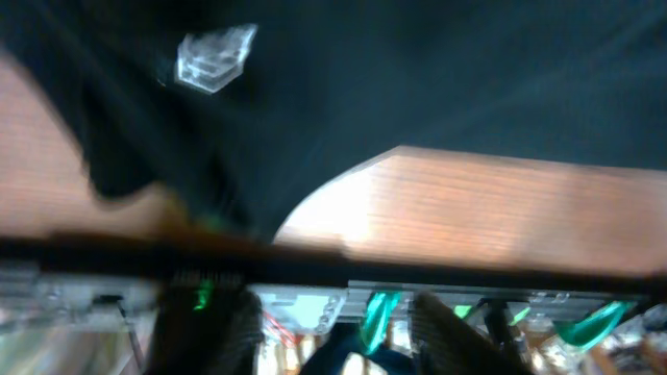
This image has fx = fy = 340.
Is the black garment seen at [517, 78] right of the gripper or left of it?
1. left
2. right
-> 2. right
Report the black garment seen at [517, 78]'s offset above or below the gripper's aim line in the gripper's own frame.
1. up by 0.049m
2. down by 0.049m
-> 1. up by 0.049m
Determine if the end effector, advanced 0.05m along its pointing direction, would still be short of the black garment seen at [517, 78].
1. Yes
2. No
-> 1. Yes
